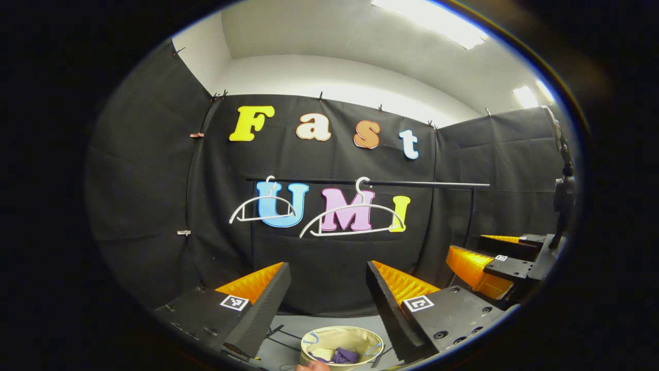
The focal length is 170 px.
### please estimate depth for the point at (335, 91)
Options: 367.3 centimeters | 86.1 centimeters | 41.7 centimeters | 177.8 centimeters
86.1 centimeters

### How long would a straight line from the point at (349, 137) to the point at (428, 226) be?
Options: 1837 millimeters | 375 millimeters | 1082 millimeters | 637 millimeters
637 millimeters

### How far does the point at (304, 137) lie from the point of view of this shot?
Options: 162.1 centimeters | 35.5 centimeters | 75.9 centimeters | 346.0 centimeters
75.9 centimeters

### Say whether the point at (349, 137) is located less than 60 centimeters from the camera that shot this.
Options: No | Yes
No

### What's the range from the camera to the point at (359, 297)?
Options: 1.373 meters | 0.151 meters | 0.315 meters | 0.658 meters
0.658 meters

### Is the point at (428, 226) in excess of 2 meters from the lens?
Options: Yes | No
No

